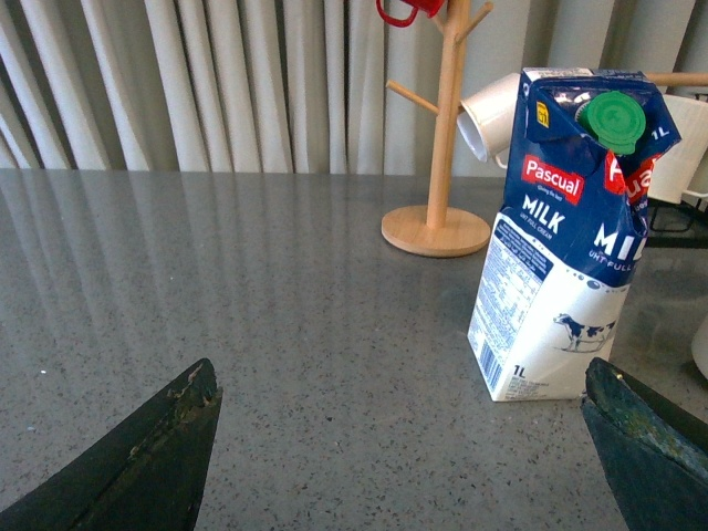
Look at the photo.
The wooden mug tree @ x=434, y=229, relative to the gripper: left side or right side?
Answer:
right
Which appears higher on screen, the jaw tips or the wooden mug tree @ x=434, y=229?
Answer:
the wooden mug tree @ x=434, y=229
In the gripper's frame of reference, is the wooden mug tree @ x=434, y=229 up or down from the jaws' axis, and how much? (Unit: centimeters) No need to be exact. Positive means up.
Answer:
-15
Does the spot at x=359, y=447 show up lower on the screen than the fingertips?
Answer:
yes
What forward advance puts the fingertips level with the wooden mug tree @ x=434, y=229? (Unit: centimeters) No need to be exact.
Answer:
40
